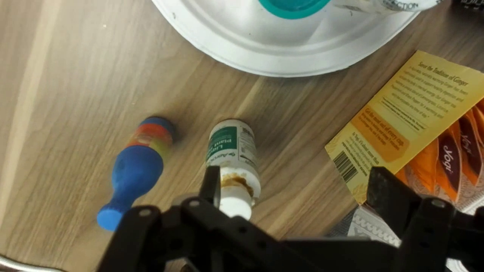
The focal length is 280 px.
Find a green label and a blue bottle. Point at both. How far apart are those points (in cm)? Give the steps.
Green label: pixel (224, 137), depth ≈ 22.0 cm
Blue bottle: pixel (138, 164), depth ≈ 18.5 cm
Gap in the image plane ≈ 5.8 cm
Depth gap = 22.0 - 18.5 = 3.5 cm
Total distance = √(gap in the image plane² + depth gap²) = √(5.8² + 3.5²) = 6.8 cm
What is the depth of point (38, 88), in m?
0.23
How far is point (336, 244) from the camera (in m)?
0.09
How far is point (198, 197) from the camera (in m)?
0.12
